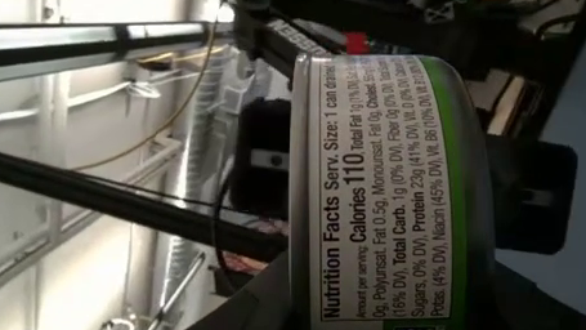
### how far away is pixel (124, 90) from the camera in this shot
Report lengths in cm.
342.7 centimeters

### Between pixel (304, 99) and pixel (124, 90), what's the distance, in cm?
364.6 centimeters

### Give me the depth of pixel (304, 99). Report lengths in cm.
7.3 centimeters

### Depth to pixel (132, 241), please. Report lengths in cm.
403.7 centimeters

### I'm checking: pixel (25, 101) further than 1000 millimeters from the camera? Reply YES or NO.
YES

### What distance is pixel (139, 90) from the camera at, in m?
3.546 meters

